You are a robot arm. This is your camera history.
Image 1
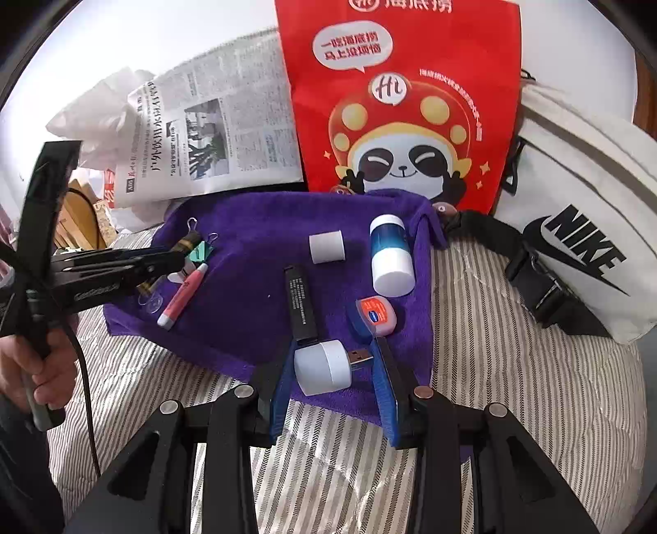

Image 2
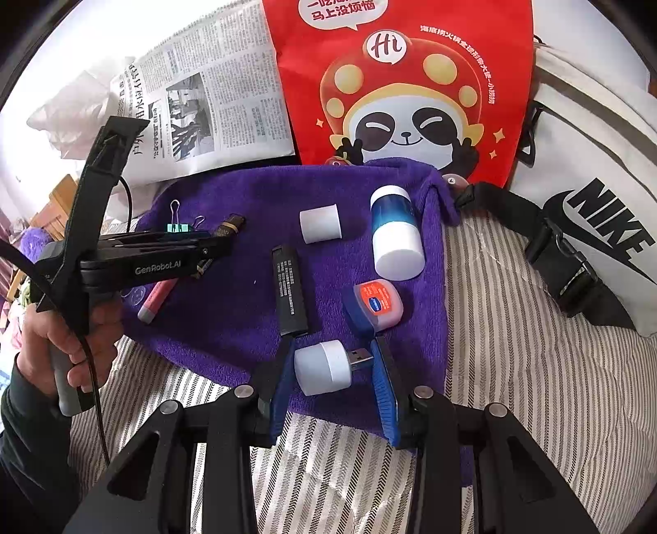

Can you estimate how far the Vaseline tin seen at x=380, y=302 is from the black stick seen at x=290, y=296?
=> 63 mm
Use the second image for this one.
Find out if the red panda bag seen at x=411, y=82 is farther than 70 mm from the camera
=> Yes
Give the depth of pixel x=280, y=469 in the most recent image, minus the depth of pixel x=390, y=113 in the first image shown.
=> -80 mm
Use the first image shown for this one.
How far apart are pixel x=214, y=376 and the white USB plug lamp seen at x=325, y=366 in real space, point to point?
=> 141 mm
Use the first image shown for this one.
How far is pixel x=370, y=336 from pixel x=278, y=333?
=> 79 mm
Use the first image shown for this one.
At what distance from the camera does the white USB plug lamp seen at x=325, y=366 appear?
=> 102 mm
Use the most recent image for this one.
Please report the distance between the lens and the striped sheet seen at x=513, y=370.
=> 133 mm
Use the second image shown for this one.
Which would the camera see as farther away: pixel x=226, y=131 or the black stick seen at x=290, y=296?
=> Pixel x=226, y=131
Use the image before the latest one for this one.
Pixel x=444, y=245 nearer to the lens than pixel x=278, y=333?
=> No
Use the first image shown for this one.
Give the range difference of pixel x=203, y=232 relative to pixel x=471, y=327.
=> 118 mm
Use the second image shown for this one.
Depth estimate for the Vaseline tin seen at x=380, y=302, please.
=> 154 mm
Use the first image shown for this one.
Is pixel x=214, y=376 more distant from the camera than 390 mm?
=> No
